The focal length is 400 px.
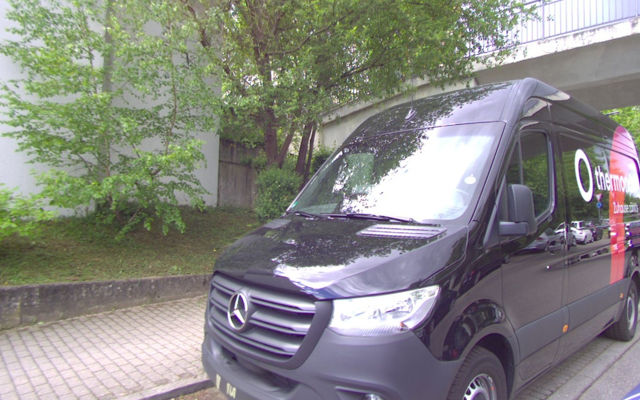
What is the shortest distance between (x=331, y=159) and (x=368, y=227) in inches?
53.1

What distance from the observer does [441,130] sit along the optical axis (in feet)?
10.2

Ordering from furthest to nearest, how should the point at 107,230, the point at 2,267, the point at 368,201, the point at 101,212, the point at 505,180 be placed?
1. the point at 101,212
2. the point at 107,230
3. the point at 2,267
4. the point at 368,201
5. the point at 505,180

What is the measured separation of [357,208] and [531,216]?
47.1 inches

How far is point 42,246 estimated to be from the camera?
5.80m

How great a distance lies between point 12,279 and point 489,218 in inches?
208

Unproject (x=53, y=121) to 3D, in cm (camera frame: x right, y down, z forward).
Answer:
(-447, -127, 662)

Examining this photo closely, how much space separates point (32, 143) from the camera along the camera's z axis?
5757 millimetres

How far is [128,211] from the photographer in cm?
810

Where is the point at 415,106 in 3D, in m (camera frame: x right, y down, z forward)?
(0.82, -0.76, 3.49)

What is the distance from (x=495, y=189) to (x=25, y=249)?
20.2 ft

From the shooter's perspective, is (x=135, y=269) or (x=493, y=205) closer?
(x=493, y=205)

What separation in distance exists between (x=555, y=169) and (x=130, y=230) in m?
6.76

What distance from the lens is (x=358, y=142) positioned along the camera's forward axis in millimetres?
3765

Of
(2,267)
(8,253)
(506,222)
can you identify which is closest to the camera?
(506,222)

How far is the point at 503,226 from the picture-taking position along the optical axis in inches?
94.4

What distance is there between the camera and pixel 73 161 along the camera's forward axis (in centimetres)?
716

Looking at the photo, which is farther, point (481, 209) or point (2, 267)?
point (2, 267)

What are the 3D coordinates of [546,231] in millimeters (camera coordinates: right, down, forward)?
(1552, 207, 2831)

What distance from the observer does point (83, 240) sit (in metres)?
6.37

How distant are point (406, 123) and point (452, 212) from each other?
0.96m

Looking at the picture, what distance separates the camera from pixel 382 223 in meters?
2.50

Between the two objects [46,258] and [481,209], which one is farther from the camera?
[46,258]
